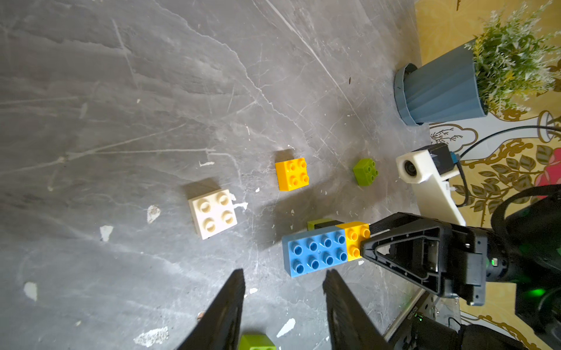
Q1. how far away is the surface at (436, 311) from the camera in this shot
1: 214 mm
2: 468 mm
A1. 2: 468 mm

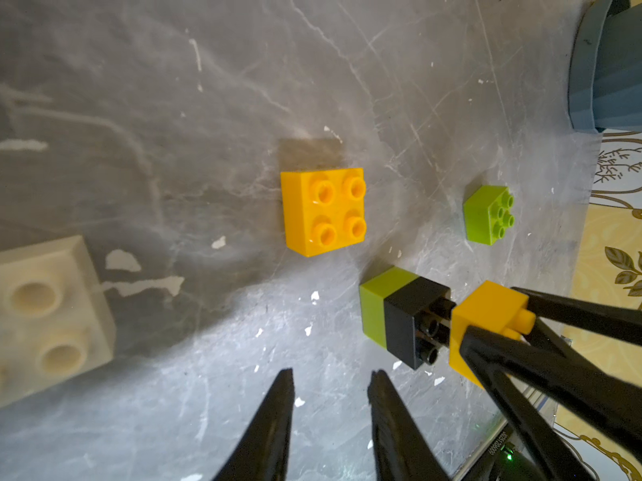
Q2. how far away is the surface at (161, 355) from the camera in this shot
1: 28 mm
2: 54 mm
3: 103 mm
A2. 3: 103 mm

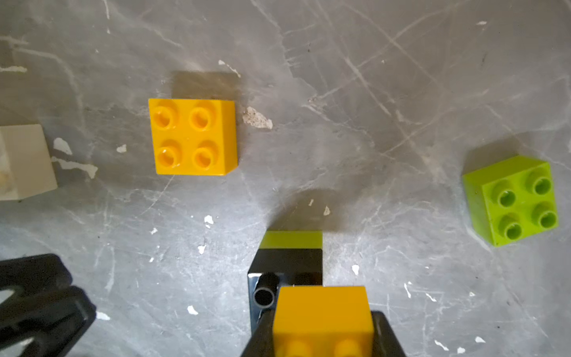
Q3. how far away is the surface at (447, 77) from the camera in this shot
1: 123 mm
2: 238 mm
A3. 1: 123 mm

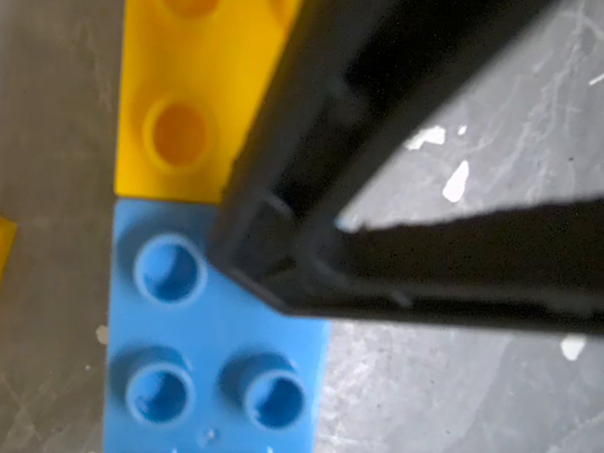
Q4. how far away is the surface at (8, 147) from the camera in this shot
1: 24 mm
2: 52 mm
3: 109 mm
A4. 3: 109 mm

